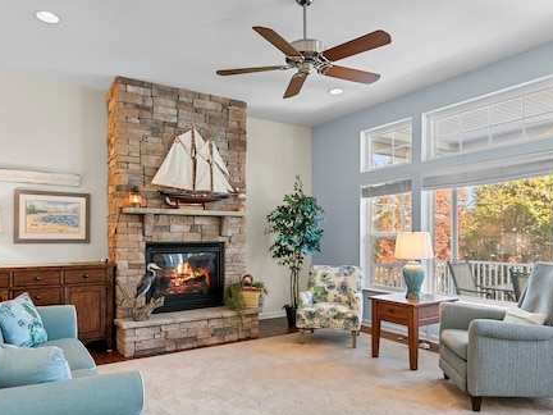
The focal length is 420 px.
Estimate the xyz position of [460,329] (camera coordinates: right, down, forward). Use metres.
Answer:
(1.59, 1.06, 3.59)

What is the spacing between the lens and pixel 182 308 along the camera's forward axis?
510 centimetres

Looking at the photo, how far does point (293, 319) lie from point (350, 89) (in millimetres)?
3112

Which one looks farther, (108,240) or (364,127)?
(364,127)

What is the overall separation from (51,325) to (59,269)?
1290 mm

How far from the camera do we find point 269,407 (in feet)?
9.79

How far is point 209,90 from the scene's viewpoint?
17.0 feet

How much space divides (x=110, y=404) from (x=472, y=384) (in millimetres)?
2468

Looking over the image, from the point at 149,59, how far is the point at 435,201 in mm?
3589

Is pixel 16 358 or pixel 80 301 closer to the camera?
pixel 16 358

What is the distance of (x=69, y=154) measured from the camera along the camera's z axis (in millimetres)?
4876

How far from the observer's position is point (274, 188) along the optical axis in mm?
6476

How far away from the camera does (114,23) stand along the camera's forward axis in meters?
3.53

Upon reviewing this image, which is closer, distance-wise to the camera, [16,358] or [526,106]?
[16,358]

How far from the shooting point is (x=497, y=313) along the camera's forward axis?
3402mm

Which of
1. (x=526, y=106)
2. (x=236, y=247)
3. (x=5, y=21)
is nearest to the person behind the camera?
(x=5, y=21)

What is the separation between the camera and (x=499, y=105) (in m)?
4.48

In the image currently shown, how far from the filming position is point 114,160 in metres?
4.81

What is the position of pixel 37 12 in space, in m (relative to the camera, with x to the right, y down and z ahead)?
(-1.88, -1.53, 3.34)

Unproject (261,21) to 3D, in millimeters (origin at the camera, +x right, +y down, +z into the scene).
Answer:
(-122, -1514, 3480)

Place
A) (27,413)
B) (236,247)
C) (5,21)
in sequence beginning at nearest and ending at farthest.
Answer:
(27,413) < (5,21) < (236,247)

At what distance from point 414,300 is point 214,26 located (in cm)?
309

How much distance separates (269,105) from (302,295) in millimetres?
2610
